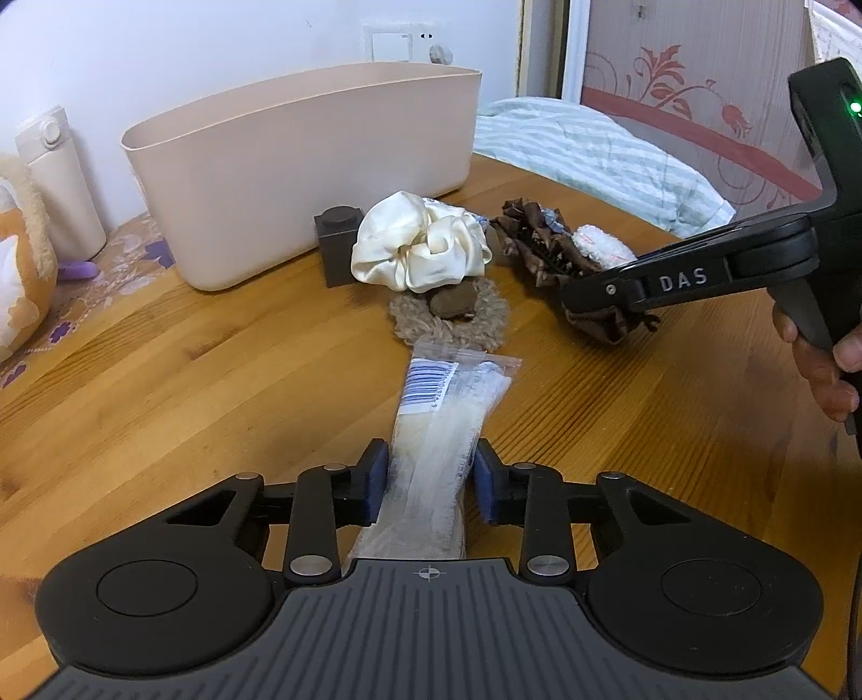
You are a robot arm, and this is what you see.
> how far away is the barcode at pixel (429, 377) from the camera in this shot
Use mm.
~170 mm
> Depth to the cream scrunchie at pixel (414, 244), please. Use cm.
~19.1 cm
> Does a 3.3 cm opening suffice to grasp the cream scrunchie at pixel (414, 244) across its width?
no
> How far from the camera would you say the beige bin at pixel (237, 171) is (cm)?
~19.9 cm
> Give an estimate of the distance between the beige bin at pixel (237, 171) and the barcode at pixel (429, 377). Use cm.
~16.4 cm
